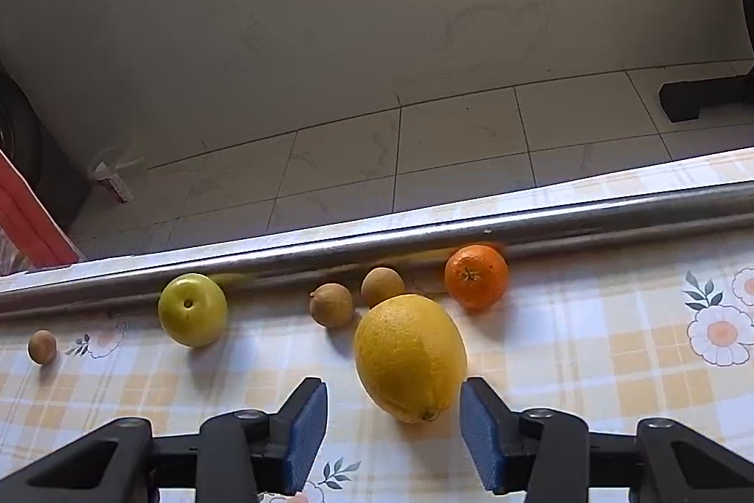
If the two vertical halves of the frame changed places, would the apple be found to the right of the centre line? yes
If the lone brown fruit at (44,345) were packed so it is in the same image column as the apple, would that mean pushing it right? yes
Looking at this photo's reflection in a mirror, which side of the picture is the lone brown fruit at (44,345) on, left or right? right
